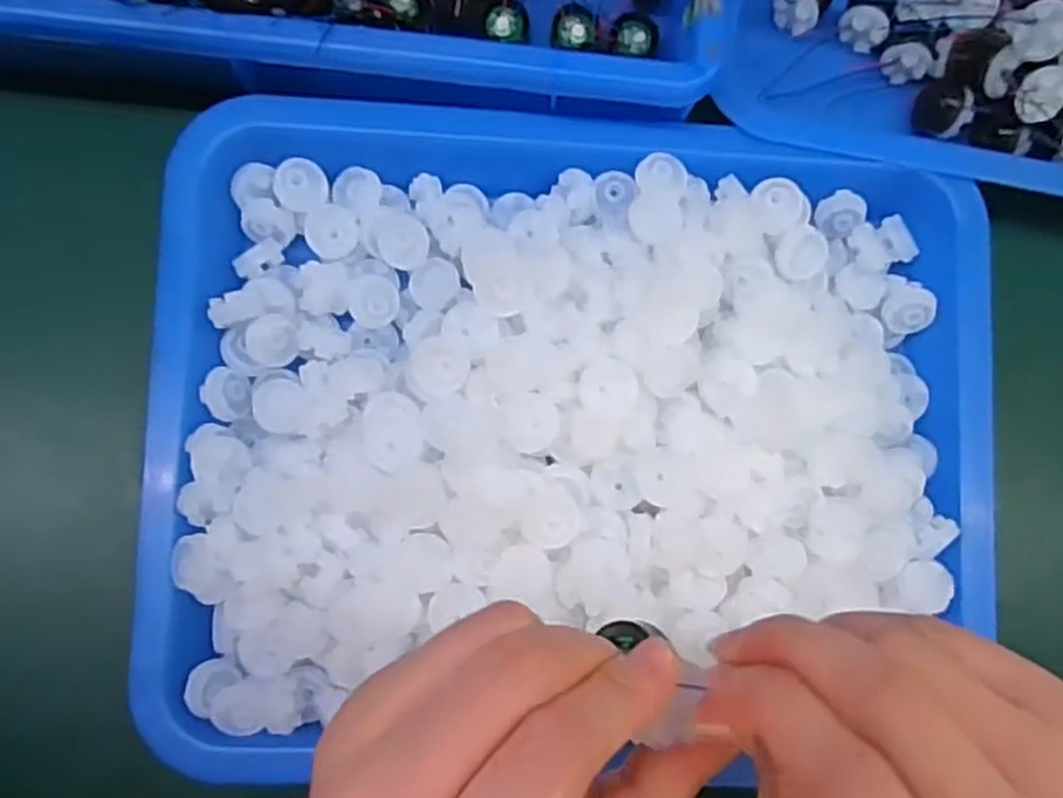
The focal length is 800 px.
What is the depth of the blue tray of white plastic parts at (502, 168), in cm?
30.8
